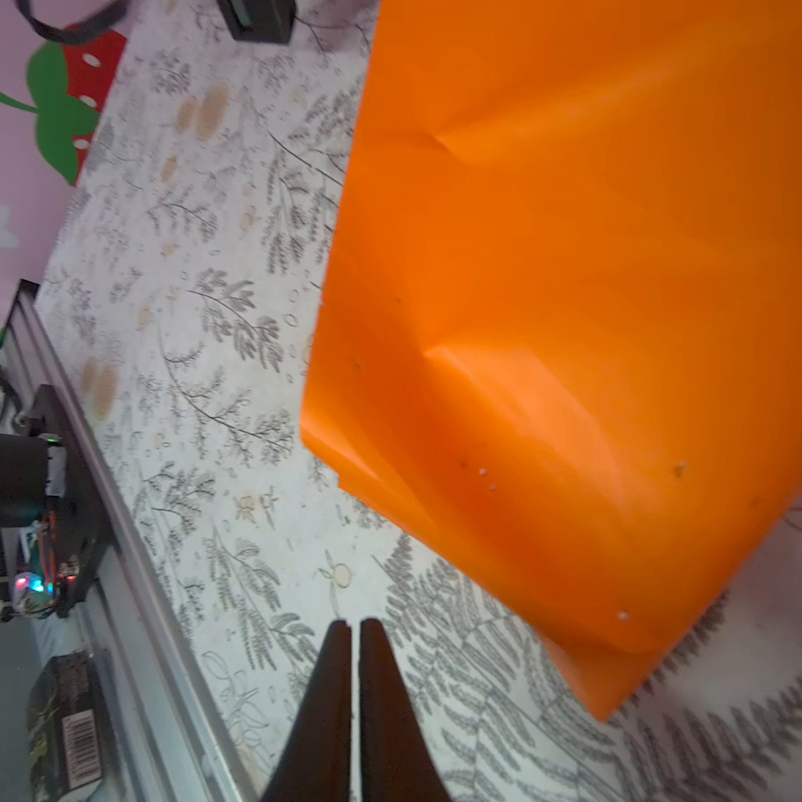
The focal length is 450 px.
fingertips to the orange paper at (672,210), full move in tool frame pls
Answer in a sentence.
Head 0.064 metres right, 0.077 metres up and 0.033 metres forward.
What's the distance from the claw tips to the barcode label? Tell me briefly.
roughly 0.233 metres
